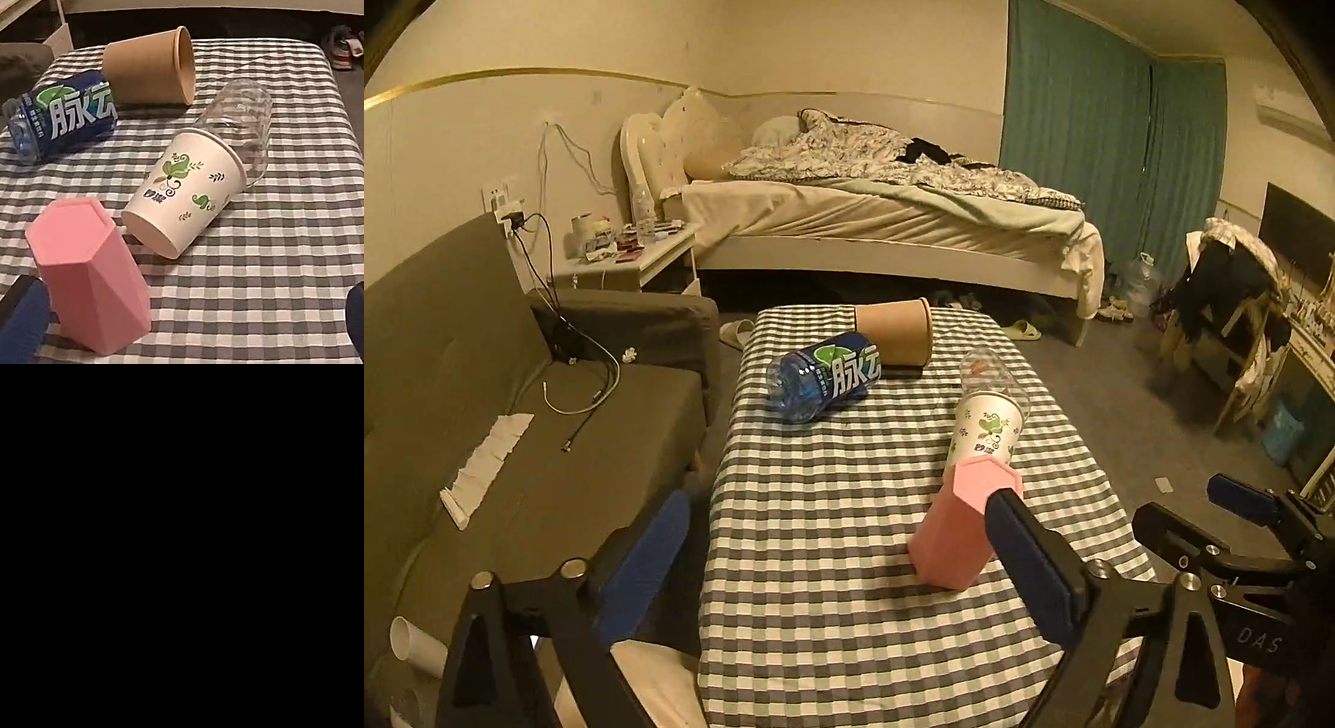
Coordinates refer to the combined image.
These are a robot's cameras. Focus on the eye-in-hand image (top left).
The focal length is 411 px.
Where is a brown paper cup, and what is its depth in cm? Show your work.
Position in the image: (148, 67)
Edge pixels: (142, 36), (159, 107)
Apparent size = √((159 − 142)² + (107 − 36)²) = 73 px
Real size ≈ 8.1 cm
Distance from the camera = focal length × real size ÷ apparent size = 411 × 8.1 ÷ 73 = 45.6 cm
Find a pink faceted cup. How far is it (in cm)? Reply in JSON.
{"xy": [91, 277], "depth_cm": 20.8}
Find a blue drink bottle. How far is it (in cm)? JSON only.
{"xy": [64, 115], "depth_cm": 38.5}
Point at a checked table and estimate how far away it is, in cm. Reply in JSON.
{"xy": [199, 361], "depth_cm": 24.7}
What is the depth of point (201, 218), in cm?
29.5
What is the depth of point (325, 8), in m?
1.34
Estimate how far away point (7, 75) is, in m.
0.83
